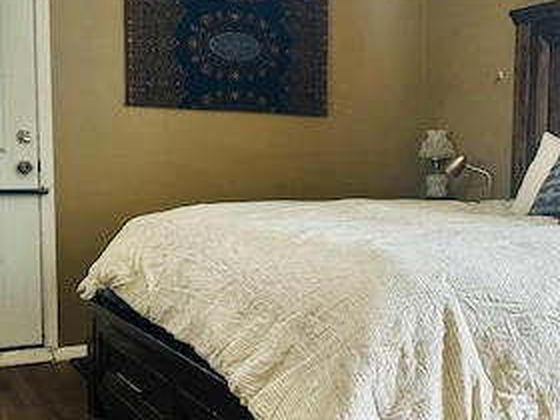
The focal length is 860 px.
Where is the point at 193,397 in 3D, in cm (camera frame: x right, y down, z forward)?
(-23, 51, 234)

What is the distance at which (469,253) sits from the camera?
6.27ft

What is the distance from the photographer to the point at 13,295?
168 inches

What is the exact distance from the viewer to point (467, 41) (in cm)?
480

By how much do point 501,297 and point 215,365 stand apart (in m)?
0.73

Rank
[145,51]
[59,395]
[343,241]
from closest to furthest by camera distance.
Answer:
[343,241] < [59,395] < [145,51]

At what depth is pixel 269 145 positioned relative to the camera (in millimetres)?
4803

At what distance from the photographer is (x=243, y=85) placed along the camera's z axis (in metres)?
4.70

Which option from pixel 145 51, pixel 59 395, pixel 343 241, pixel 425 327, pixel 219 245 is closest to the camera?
pixel 425 327

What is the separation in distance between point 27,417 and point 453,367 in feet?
7.08

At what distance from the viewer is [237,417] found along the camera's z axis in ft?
6.66

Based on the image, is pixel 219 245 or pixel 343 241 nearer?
pixel 343 241

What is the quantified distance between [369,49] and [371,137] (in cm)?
51

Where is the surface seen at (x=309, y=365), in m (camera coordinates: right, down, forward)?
(0.06, 0.32, 1.74)

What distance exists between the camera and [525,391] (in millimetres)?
1787

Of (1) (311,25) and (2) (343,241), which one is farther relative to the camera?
(1) (311,25)

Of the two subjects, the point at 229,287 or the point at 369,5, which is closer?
the point at 229,287

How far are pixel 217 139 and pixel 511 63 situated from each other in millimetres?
1611

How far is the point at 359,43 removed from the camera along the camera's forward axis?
197 inches

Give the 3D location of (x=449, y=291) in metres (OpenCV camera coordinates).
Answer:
(0.35, 0.17, 1.77)

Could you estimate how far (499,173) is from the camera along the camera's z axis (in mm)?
4558

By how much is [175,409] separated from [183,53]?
249 centimetres

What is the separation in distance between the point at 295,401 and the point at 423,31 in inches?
152
